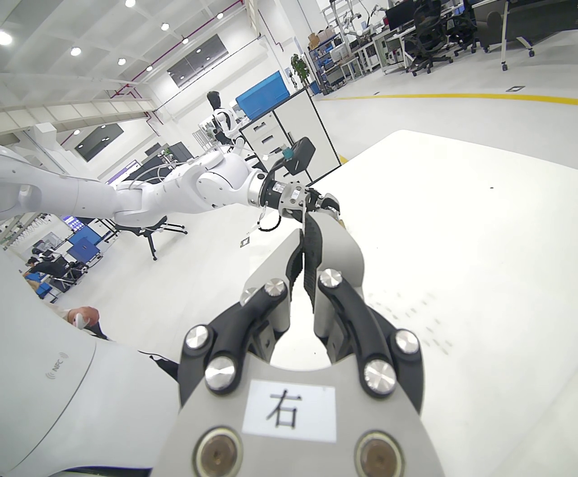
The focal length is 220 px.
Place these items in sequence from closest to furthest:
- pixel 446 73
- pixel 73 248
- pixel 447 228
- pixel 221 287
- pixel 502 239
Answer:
pixel 502 239
pixel 447 228
pixel 221 287
pixel 446 73
pixel 73 248

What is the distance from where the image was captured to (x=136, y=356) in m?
0.374

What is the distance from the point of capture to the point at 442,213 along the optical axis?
36.0 centimetres

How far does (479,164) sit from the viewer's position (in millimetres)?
391

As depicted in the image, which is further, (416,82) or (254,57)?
(254,57)

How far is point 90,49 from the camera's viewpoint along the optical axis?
363.2 cm

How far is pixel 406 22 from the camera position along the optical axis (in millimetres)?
3770

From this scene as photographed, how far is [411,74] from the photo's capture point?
12.953 feet

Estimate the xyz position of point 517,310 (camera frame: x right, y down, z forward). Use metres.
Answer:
(0.235, 0.089, 0.213)

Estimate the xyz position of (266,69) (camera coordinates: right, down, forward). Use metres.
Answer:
(-0.837, -4.555, 6.093)

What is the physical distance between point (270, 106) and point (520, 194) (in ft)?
7.772

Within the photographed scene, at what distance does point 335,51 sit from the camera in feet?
17.904

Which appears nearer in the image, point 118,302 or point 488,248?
point 488,248

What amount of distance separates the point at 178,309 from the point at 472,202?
252.3 centimetres

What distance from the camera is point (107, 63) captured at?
4.351m

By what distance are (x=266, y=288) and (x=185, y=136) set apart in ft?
24.812

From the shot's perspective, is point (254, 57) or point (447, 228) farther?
point (254, 57)

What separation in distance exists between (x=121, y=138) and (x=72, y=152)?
1.385 m

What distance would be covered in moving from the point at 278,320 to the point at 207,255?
291.0cm

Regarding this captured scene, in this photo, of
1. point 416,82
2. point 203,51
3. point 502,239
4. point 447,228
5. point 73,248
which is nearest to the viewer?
point 502,239

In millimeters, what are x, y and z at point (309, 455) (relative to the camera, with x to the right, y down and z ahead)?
(3, 54, 47)

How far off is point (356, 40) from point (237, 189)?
678.3 centimetres

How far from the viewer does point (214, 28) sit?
5528 mm
